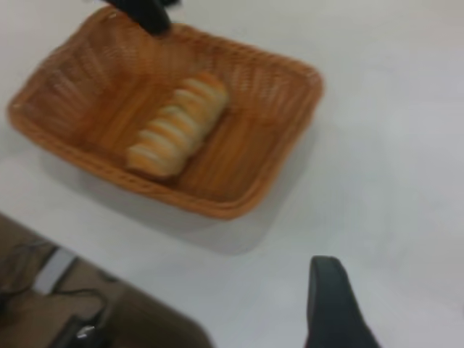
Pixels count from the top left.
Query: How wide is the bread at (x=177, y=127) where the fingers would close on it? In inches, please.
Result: about 2.4 in
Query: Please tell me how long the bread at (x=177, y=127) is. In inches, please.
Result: about 5.3 in
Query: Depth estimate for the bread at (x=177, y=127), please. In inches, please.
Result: about 18.5 in
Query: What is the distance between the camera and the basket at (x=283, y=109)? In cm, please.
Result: about 50.2 cm
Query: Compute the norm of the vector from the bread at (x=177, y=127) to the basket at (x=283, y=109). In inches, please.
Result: about 4.8 in
